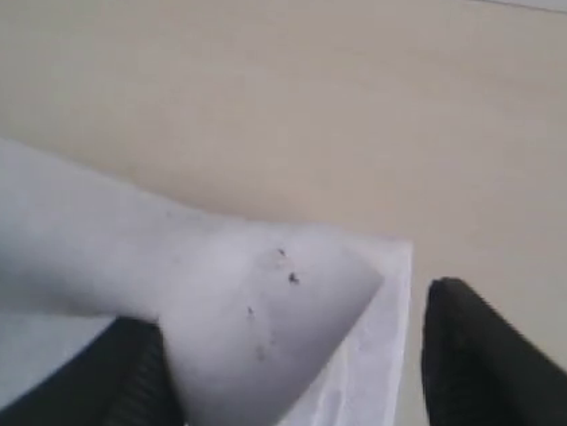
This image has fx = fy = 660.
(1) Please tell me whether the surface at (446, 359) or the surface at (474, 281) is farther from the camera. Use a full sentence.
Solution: Measured from the camera, the farther of the surface at (446, 359) and the surface at (474, 281) is the surface at (474, 281).
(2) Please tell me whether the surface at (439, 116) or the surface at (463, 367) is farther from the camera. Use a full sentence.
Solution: Measured from the camera, the farther of the surface at (439, 116) and the surface at (463, 367) is the surface at (439, 116).
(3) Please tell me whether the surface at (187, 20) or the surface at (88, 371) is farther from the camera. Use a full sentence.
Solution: Measured from the camera, the farther of the surface at (187, 20) and the surface at (88, 371) is the surface at (187, 20).
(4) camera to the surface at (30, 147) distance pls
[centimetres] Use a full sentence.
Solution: The image puts the surface at (30, 147) at a depth of 28.3 centimetres.
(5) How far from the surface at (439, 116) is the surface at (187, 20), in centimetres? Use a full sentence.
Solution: distance from the surface at (187, 20) to the surface at (439, 116) is roughly 12.1 centimetres
